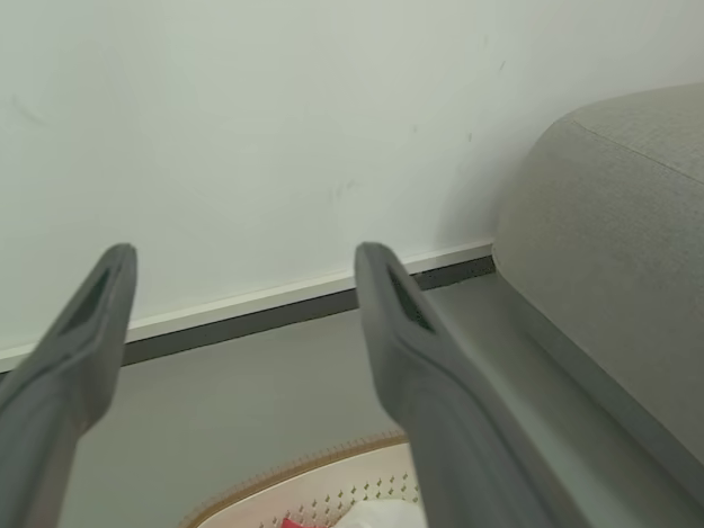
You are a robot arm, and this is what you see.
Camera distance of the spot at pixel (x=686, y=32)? about 88.1 cm
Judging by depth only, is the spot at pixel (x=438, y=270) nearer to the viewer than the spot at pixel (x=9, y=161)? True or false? false
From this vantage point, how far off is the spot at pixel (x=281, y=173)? about 66.6 cm
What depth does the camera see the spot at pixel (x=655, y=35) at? about 85.6 cm
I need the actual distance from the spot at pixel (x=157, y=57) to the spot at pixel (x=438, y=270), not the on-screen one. about 53.1 cm
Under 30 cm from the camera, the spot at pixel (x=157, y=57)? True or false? false
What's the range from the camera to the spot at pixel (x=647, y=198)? about 59.1 cm
